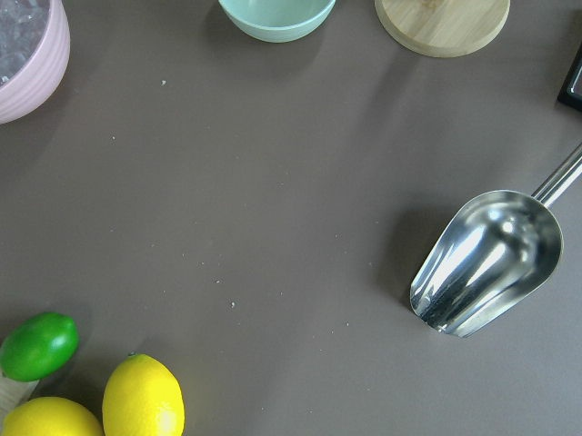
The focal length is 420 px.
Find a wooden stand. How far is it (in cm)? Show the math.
Position in the image: (433, 27)
Endpoints: (386, 28), (501, 28)
Size in pixels = 501 - 386 = 115 px
Actual size ~ 12.6 cm
Depth = focal length * actual size / size in pixels = 420 * 12.6 / 115 = 46.0 cm
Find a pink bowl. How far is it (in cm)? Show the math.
Position in the image: (29, 88)
Endpoints: (8, 121), (67, 20)
Size in pixels = sqrt((67 - 8)**2 + (121 - 20)**2) = 117 px
Actual size ~ 11.5 cm
Depth = focal length * actual size / size in pixels = 420 * 11.5 / 117 = 41.3 cm
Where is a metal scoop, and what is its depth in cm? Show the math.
Position in the image: (497, 249)
Endpoints: (474, 197), (540, 285)
Size in pixels = sqrt((540 - 474)**2 + (285 - 197)**2) = 110 px
Actual size ~ 9.7 cm
Depth = focal length * actual size / size in pixels = 420 * 9.7 / 110 = 37.0 cm
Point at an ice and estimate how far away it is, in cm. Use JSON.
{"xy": [23, 17], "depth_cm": 42.0}
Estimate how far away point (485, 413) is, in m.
0.388
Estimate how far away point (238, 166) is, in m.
0.444
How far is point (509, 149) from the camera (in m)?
0.440
